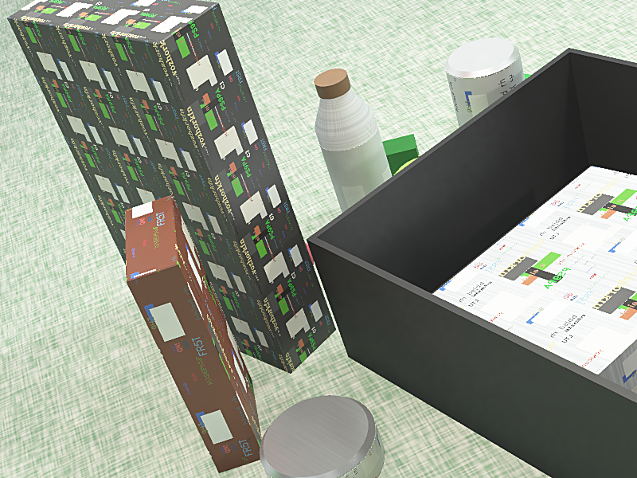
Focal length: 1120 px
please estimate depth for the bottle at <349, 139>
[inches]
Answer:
~38 inches.
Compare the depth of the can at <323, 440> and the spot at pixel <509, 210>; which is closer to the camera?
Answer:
The can at <323, 440>.
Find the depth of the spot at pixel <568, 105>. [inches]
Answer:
~38 inches.
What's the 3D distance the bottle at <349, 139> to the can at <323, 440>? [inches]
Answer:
~12 inches.
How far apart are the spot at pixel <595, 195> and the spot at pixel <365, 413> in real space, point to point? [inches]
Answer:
~10 inches.
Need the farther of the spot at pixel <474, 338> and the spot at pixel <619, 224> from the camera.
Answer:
The spot at pixel <619, 224>.
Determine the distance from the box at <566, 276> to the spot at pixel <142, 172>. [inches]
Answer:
~13 inches.
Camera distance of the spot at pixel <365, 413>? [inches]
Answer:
~31 inches.
